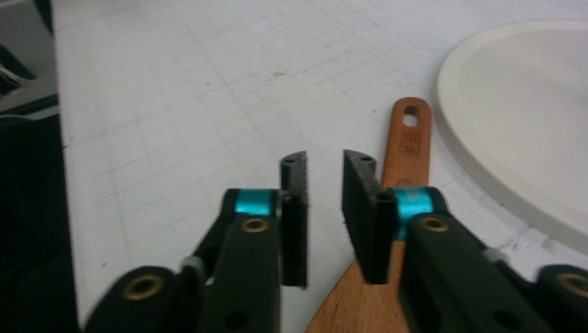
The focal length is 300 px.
The camera's distance to the surface at 477,201 comes out to 15.8 cm.
The estimated depth of the surface at 81,117 from the camera is 22.8 cm.
The Euclidean distance from the surface at 397,158 to the surface at 47,265 measures 27.5 cm.
The camera's distance to the surface at 47,265 comes out to 23.7 cm.
Ranking the surface at 397,158 and the surface at 376,114 by depth, the farther comes out as the surface at 376,114.
The camera is separated from the surface at 180,27 by 30.4 cm.
